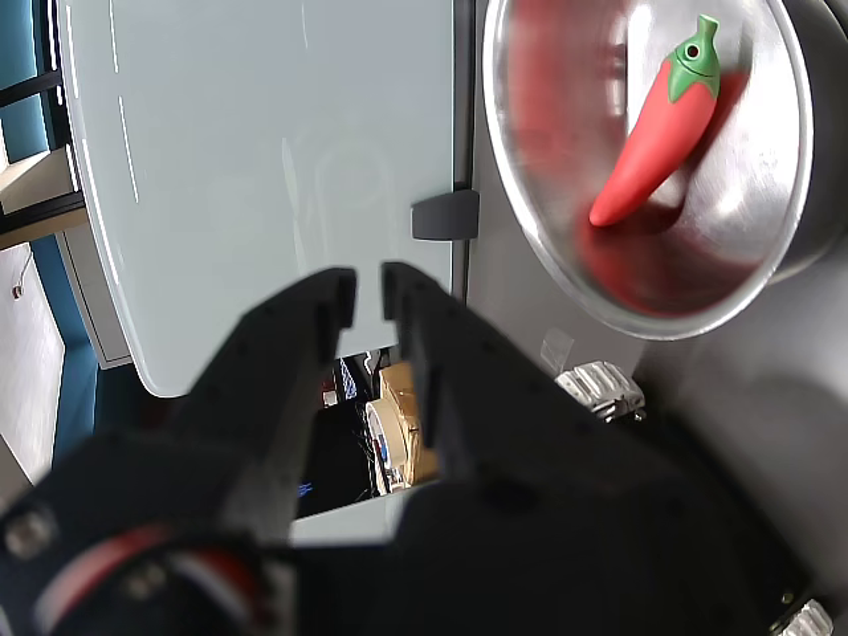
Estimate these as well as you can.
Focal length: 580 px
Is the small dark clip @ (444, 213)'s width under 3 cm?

No

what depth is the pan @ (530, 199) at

About 31.6 cm.

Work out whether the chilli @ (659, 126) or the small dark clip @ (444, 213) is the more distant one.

My answer is the small dark clip.

